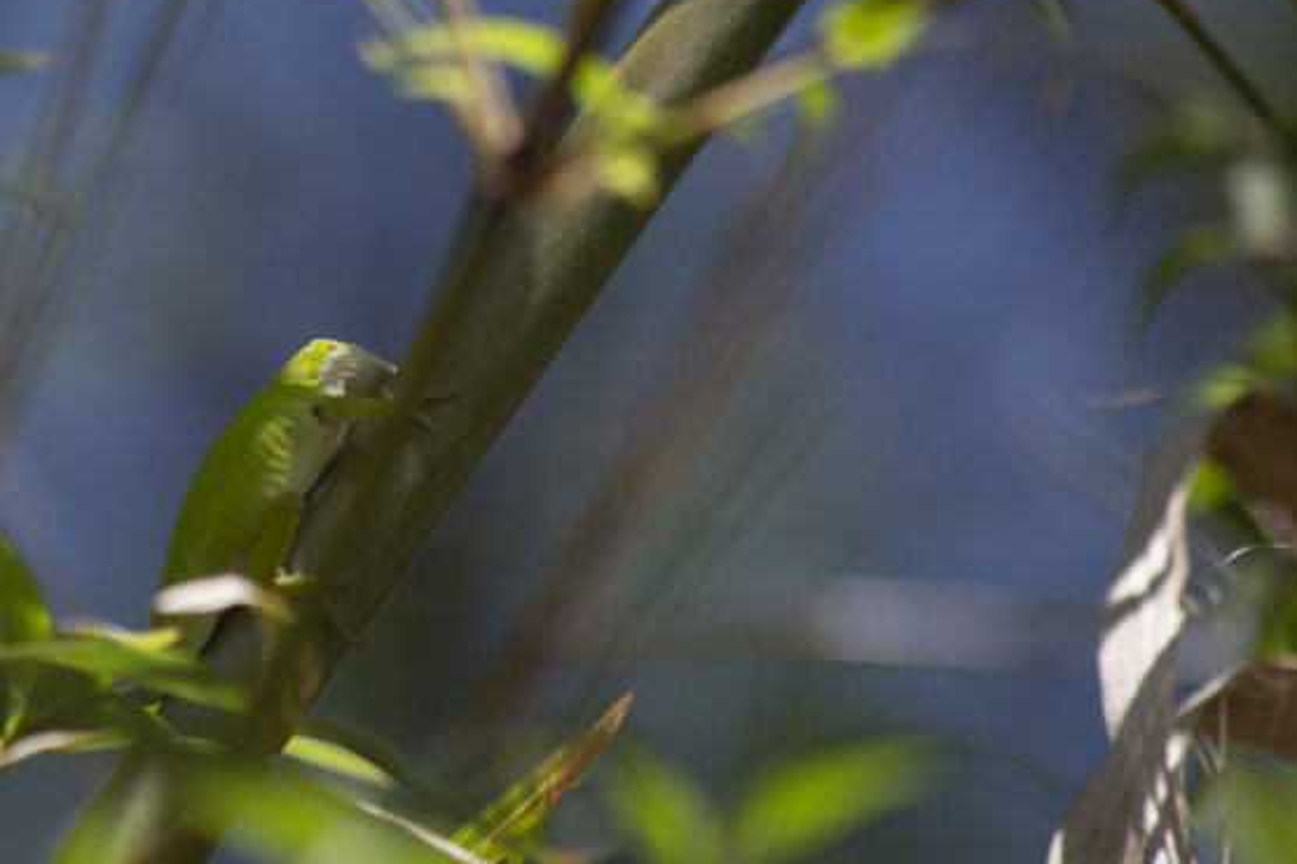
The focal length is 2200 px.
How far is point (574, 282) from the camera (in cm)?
20.3
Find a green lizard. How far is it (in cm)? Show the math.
Location: (270, 471)
Endpoints: (162, 624), (357, 347)
Span in pixels = √((357 − 162)² + (624 − 347)²) = 339 px
Actual span ≈ 5.5 cm
Depth = focal length × actual span ÷ span in pixels = 2200 × 5.5 ÷ 339 = 35.7 cm
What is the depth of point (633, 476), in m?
0.28
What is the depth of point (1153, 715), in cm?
21.6
